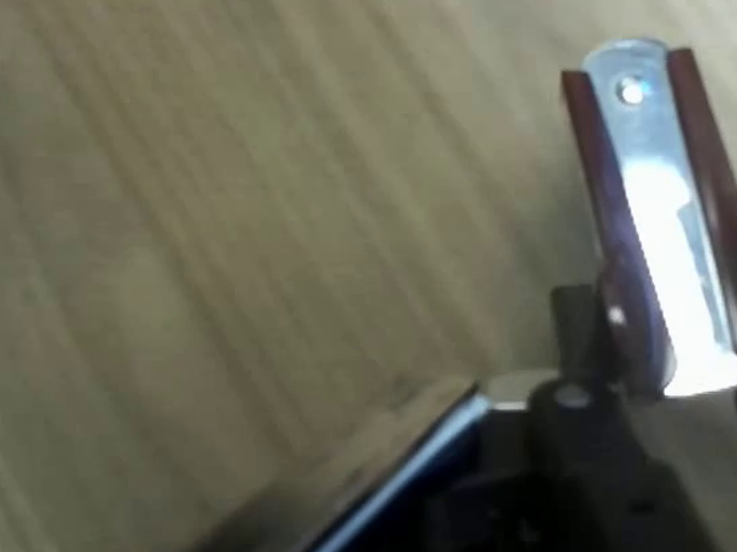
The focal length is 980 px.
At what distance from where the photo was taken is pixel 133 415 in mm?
238

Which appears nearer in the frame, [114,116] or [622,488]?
[622,488]

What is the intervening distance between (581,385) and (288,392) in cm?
10.7

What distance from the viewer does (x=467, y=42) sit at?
0.672ft

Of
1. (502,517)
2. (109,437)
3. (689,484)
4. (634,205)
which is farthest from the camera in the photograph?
(109,437)

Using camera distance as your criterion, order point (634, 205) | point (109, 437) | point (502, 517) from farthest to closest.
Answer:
point (109, 437) > point (634, 205) > point (502, 517)

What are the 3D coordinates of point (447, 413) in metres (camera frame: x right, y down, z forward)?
(0.010, 0.017, 0.119)

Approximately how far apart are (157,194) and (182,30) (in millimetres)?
38

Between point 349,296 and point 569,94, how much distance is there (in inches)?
3.11

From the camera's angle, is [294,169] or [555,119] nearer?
[555,119]

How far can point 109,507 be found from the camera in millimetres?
242

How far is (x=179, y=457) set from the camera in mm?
234

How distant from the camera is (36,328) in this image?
0.247 m

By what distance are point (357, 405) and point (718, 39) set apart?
0.108m

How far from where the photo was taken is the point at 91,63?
0.783ft

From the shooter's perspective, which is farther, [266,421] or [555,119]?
[266,421]

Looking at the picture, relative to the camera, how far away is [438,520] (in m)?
0.112

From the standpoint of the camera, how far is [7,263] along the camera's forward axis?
0.818ft

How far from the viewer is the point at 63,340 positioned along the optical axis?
244mm

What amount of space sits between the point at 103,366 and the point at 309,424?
0.053 meters

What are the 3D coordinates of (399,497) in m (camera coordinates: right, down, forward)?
(0.004, 0.024, 0.107)

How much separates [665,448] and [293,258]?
0.090 m

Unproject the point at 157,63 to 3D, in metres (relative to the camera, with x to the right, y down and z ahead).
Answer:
(-0.047, -0.049, 0.232)
